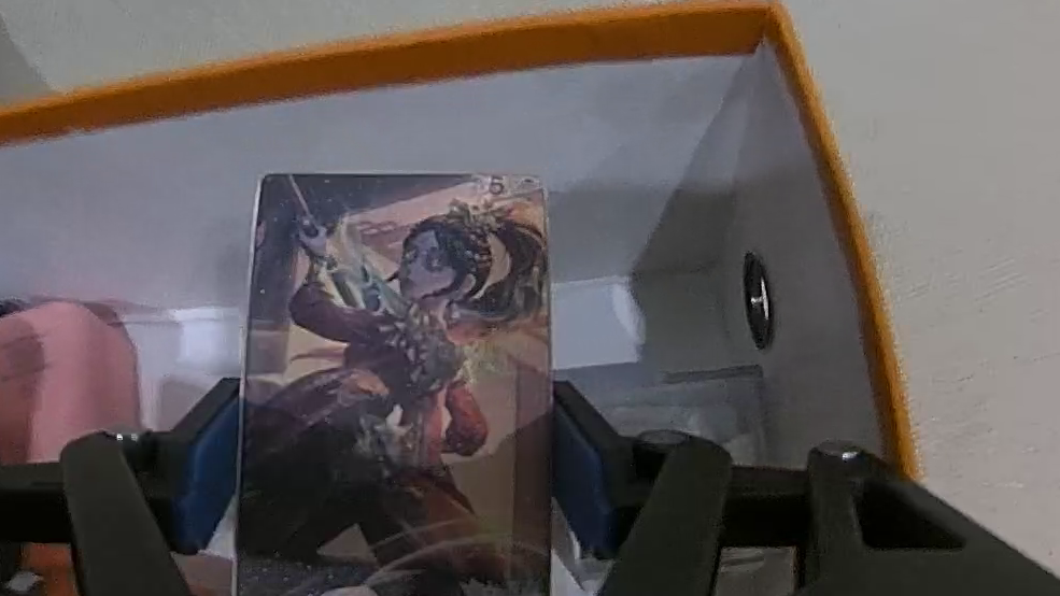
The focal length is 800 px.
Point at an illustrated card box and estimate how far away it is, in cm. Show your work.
Pixel: (396, 353)
Edges: (244, 388), (549, 388)
Apparent size = 549 - 244 = 305 px
Actual size ≈ 4.8 cm
Distance = focal length · actual size / apparent size = 800 · 4.8 / 305 = 12.6 cm
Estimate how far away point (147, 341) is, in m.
0.271
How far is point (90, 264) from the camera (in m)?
0.241
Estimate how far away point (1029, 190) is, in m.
0.239
